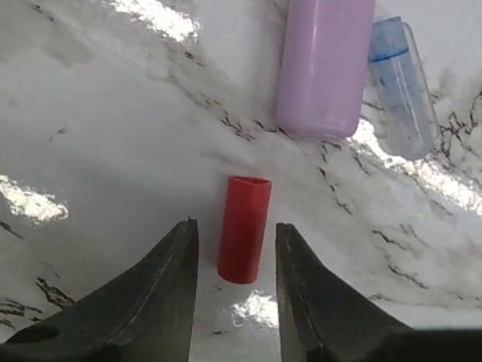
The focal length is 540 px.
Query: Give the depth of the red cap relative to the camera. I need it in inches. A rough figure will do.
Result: ~6 inches
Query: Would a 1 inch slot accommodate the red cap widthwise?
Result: yes
